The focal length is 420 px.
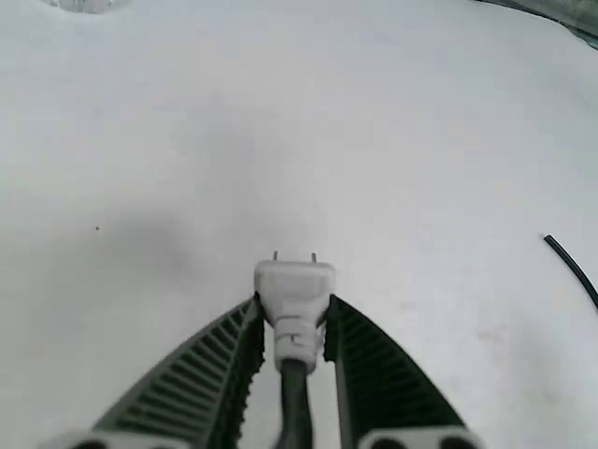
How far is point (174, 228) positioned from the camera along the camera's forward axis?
0.19 m

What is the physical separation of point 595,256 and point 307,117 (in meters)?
0.21

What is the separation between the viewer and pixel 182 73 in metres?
0.22

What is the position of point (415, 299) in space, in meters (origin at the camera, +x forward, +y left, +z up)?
(0.210, -0.062, -0.039)

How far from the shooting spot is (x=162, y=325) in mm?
168

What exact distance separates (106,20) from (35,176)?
0.314 ft

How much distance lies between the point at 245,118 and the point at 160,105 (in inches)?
1.70

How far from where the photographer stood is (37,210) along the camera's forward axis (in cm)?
17.1

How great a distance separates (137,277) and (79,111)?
8.3 centimetres

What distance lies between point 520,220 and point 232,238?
0.18 metres

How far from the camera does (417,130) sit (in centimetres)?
26.2

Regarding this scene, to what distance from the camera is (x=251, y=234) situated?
196mm

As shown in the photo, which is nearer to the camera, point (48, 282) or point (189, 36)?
point (48, 282)

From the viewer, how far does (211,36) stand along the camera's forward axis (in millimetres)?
242

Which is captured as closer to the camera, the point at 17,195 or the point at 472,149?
the point at 17,195

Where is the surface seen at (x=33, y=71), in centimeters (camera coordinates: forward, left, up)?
(19.4, 11.7, 6.8)

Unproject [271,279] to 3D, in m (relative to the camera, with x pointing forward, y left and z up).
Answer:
(0.124, 0.005, -0.017)

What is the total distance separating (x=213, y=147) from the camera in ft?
0.69

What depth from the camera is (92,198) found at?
18.0 centimetres

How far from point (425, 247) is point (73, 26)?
0.691 ft
